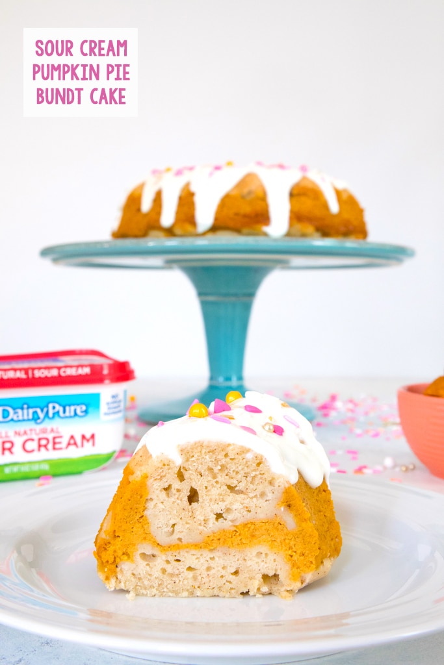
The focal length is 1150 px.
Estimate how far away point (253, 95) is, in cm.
141.4
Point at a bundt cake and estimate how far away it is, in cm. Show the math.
Pixel: (242, 204)
Opposite edges: (124, 204), (358, 204)
Size in the image = 358 − 124 = 234 px
Real size ≈ 19.5 cm
Depth = focal length × real size / size in the image = 1150 × 19.5 / 234 = 95.8 cm
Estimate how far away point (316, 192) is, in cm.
96.8
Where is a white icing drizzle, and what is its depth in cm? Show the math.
Pixel: (224, 182)
Opposite edges: (142, 194), (346, 186)
Size in the image = √((346 − 142)² + (194 − 186)²) = 204 px
Real size ≈ 17.0 cm
Depth = focal length × real size / size in the image = 1150 × 17.0 / 204 = 95.8 cm
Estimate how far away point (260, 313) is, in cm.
146.1
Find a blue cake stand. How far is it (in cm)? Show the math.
Pixel: (224, 286)
Opposite edges: (43, 256), (413, 254)
Size in the image = √((413 − 43)² + (256 − 254)²) = 370 px
Real size ≈ 31.2 cm
Depth = focal length × real size / size in the image = 1150 × 31.2 / 370 = 97.0 cm
